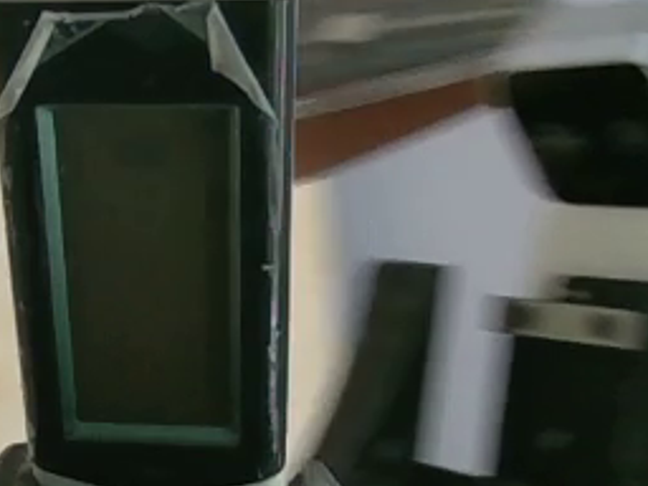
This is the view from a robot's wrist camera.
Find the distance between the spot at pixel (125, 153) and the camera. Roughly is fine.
11 cm
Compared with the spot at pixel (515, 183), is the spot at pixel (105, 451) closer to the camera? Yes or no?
yes
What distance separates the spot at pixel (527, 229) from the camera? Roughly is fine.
79 cm
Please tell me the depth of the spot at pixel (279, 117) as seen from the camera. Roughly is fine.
11 cm
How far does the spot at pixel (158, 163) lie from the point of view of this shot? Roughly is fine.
11 cm
